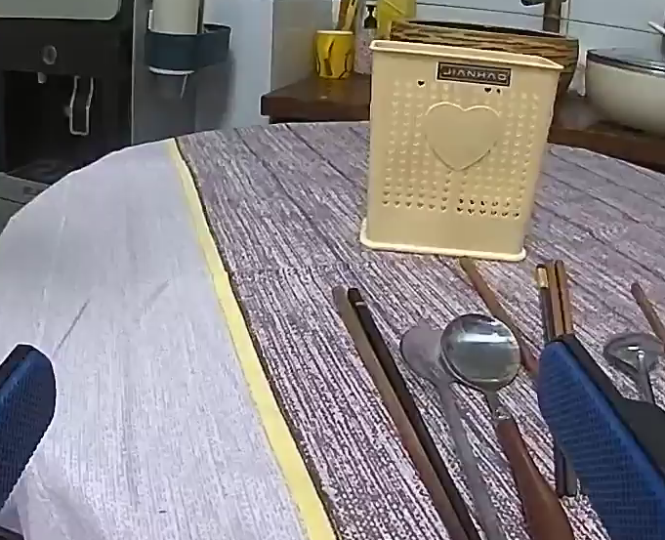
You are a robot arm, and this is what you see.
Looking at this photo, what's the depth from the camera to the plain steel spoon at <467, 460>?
Its depth is about 259 millimeters.
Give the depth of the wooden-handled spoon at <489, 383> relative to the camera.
It's about 305 millimeters away.
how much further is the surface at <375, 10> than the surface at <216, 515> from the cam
Close to 1041 millimeters.
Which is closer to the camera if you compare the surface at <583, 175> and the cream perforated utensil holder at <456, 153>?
The cream perforated utensil holder at <456, 153>, it seems.
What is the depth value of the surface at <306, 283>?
406 millimeters from the camera.
